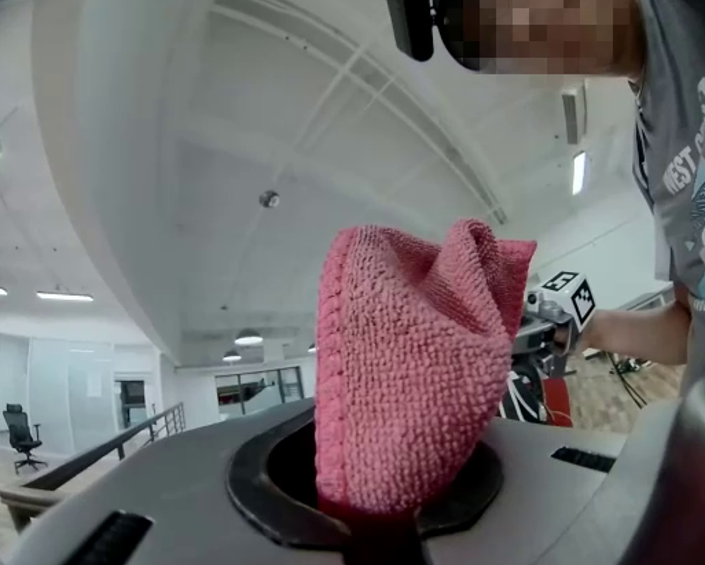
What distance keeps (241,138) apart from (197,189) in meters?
0.988

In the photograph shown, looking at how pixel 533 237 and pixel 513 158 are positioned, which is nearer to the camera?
pixel 513 158

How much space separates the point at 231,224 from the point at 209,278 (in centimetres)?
171.1

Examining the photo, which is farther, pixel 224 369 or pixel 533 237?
pixel 224 369

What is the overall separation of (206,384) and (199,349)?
126.1 cm

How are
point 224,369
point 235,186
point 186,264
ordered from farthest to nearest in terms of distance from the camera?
point 224,369 > point 186,264 > point 235,186

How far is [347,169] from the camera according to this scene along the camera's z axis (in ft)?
8.483

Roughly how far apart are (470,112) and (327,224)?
105.43 inches

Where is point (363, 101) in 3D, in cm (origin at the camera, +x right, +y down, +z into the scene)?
(10.0, -189.2, 178.7)

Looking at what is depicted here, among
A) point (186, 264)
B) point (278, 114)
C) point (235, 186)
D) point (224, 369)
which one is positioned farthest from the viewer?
point (224, 369)

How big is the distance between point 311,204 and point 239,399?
774.1 cm

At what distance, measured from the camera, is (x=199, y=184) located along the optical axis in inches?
87.33

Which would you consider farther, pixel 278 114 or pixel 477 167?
pixel 477 167

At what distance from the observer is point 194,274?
373.7 centimetres

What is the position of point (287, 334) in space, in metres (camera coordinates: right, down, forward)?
(-2.507, 2.010, 7.729)

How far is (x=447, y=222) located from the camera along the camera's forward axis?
157.11 inches

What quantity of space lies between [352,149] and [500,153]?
2254 millimetres

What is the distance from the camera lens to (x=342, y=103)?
1790 mm

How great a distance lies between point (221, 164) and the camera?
82.17 inches

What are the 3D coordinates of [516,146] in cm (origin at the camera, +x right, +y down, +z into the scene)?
(244.3, -210.1, 233.7)

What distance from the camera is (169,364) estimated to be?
4.691 metres

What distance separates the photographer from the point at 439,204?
11.440ft

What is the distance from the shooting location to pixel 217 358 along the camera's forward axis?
21.776 ft
